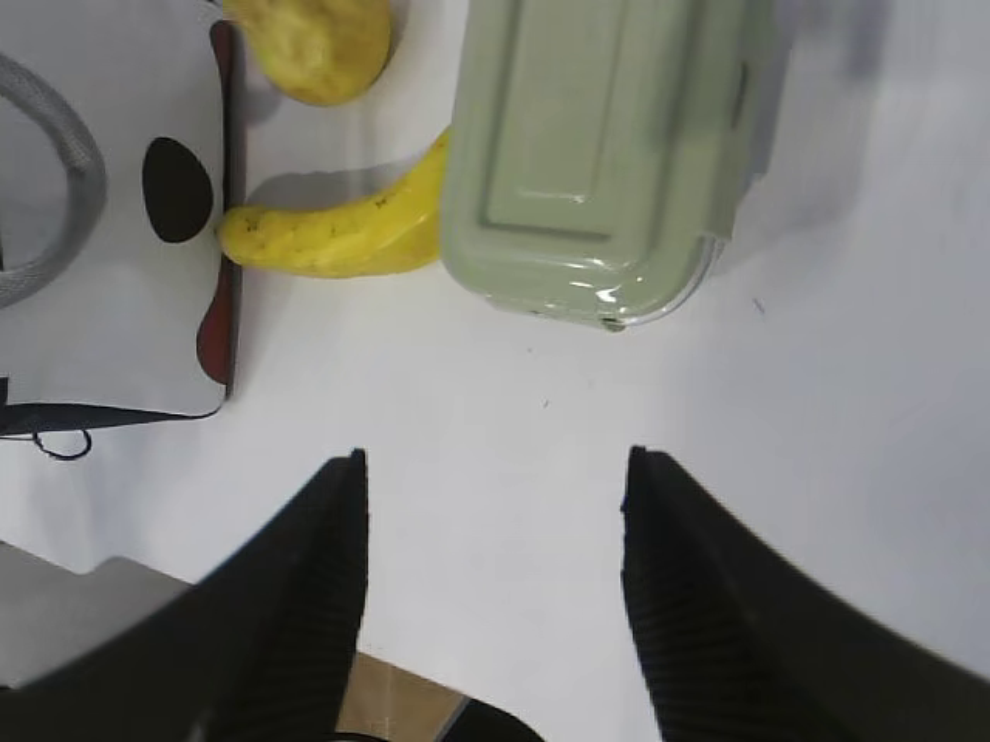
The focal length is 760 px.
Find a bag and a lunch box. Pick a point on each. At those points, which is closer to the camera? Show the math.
Bag: pixel (110, 309), depth ≈ 35.8 cm
Lunch box: pixel (596, 153), depth ≈ 23.8 cm
Depths: 23.8 < 35.8
Closer: lunch box
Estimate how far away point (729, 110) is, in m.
0.22
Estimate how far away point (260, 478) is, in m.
0.43
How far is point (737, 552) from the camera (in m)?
0.09
